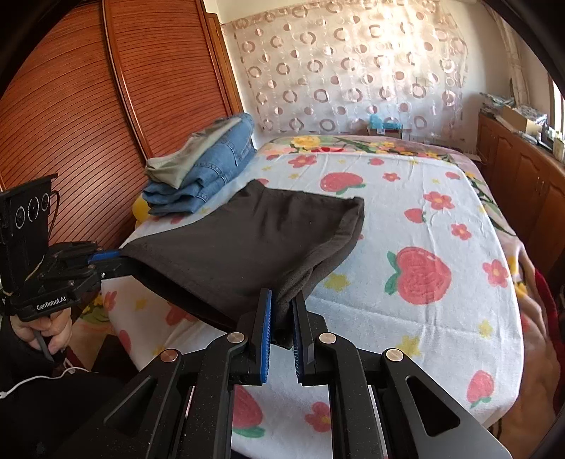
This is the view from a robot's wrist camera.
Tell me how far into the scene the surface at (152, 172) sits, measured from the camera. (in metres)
about 0.406 m
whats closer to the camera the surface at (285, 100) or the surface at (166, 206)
the surface at (166, 206)
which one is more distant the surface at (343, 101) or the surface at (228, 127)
the surface at (343, 101)
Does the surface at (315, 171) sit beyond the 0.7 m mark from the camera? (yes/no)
no
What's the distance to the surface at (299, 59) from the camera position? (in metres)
about 1.534 m
